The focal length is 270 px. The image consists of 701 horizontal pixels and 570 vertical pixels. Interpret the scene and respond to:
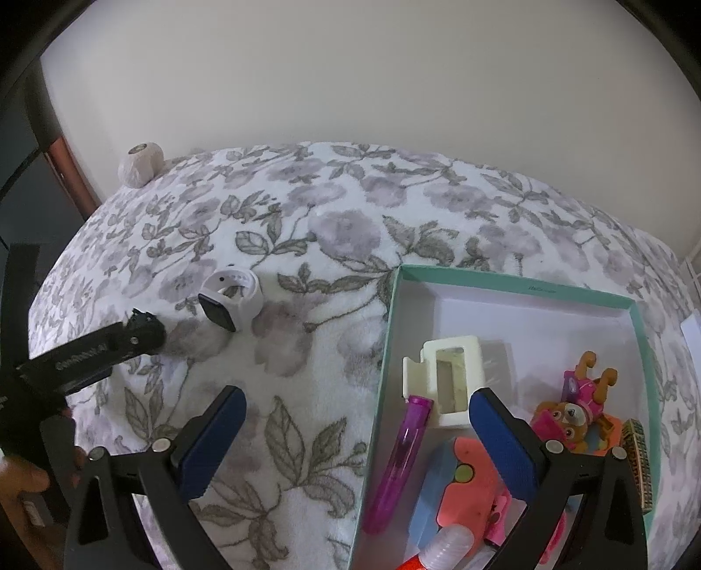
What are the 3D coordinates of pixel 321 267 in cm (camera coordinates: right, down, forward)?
(-2.8, -3.4, 22.2)

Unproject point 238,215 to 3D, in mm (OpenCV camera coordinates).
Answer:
(-135, -109, 279)

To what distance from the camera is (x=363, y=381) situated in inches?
6.70

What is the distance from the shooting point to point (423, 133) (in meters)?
0.318

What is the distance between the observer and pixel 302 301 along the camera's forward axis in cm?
20.7

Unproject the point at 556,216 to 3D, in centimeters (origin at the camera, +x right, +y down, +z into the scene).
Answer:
(24.2, -11.1, 24.4)

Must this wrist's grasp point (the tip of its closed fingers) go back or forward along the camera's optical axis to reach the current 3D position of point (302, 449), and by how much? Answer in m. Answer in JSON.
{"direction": "forward", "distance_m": 0.019}

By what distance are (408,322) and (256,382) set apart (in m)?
0.115

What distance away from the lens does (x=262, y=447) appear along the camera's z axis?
15.0 cm

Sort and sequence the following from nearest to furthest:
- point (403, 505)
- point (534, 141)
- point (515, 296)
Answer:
point (403, 505) → point (515, 296) → point (534, 141)

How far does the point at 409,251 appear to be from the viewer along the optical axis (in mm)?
223

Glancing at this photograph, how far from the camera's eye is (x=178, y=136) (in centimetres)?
43.7

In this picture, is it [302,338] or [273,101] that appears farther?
[273,101]

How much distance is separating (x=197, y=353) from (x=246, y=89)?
44.6 cm

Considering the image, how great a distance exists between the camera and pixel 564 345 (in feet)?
0.536

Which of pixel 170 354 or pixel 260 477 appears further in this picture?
pixel 170 354

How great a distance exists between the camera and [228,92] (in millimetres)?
334

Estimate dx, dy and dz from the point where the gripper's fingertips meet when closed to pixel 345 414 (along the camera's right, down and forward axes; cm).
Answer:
(-0.8, 2.9, 3.0)

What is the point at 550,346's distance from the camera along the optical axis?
165 millimetres

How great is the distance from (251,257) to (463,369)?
204 millimetres

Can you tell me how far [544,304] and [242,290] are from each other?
25.4 cm

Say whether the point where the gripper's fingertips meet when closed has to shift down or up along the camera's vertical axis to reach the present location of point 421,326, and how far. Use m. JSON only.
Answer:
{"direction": "up", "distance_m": 0.024}

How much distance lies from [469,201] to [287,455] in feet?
0.947

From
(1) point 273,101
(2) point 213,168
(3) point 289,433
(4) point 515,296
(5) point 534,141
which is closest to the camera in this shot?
(3) point 289,433

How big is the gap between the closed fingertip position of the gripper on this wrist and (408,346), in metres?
0.060

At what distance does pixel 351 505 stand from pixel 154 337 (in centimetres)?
17.7
